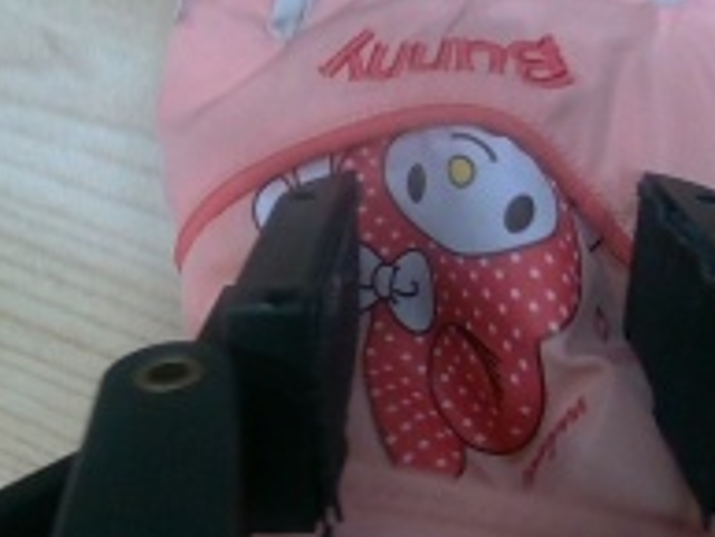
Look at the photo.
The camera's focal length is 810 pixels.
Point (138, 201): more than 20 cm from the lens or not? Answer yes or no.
No

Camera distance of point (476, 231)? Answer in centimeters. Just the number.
9.2

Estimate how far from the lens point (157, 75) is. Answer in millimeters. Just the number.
150

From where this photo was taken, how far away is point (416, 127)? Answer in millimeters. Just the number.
95

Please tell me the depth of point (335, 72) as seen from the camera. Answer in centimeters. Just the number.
9.7

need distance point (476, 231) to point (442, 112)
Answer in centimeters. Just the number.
1.8

